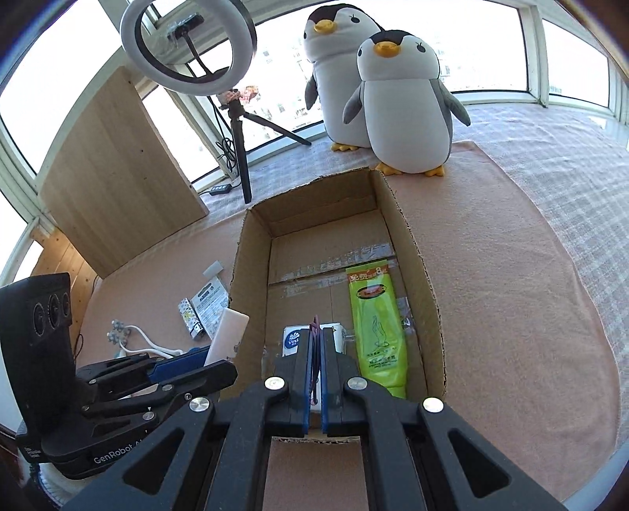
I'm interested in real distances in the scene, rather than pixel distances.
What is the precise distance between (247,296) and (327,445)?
0.553 feet

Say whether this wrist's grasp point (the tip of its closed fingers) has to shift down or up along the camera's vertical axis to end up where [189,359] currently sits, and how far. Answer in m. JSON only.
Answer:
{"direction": "down", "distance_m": 0.026}

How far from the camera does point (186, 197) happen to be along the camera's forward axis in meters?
0.441

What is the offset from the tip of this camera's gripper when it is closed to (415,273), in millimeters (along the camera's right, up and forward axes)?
(81, 36, 59)

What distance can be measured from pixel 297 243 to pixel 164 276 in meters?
0.300

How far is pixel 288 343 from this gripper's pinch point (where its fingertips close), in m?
0.084

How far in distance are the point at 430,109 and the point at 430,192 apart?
11.2cm

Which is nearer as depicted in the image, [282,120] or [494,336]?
[494,336]

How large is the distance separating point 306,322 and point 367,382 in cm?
17.2

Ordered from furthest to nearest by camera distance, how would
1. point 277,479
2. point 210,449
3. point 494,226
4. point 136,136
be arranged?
point 136,136 > point 494,226 > point 277,479 > point 210,449

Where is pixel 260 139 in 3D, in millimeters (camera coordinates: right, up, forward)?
(-132, 321, 509)

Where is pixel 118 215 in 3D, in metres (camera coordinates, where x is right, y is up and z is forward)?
(-0.498, 0.144, 0.449)

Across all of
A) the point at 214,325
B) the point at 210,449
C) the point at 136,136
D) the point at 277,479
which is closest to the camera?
the point at 210,449

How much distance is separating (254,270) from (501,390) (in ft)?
0.928

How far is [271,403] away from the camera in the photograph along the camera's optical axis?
7.1 cm

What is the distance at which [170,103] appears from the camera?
37.9cm

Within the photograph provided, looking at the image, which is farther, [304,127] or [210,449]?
[304,127]

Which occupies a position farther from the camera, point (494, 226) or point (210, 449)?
point (494, 226)

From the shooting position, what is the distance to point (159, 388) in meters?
0.108

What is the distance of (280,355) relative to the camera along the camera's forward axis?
9.28 inches

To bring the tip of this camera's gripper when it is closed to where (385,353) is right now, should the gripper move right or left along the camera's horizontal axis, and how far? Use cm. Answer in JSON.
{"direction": "right", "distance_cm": 5.5}

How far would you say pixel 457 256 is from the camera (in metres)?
0.226

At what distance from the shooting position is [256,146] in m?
0.523

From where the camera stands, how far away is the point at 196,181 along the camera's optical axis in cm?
57.4

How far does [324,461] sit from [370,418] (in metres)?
0.162

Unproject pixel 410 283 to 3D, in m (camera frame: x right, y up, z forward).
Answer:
(0.085, -0.010, 0.208)

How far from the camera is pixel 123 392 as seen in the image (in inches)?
4.69
